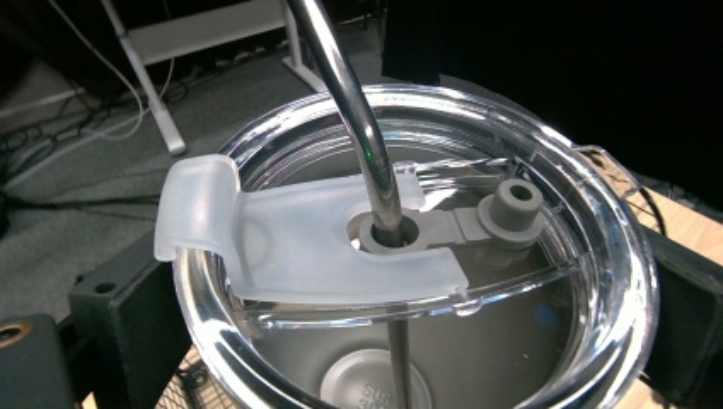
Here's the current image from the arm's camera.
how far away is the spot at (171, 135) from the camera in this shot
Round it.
1.7m
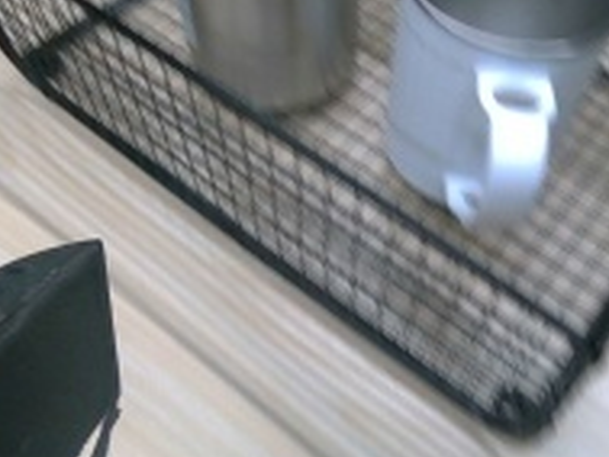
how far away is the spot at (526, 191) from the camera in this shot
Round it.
0.2m
